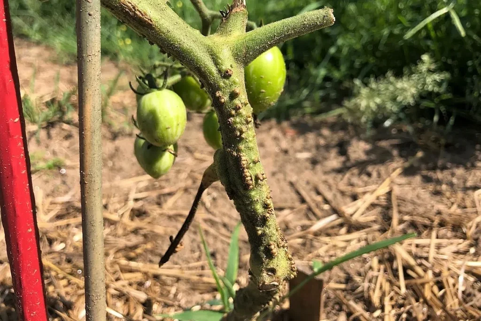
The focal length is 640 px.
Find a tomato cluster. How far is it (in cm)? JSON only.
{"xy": [194, 98], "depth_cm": 48.9}
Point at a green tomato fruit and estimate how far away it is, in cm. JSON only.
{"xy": [265, 79], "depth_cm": 45.8}
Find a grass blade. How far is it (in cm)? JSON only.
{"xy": [352, 257], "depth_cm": 44.2}
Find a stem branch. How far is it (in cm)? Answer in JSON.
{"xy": [280, 34], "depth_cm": 40.0}
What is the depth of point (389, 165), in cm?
90.4
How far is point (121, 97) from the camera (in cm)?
112.6
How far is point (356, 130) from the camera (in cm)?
101.7
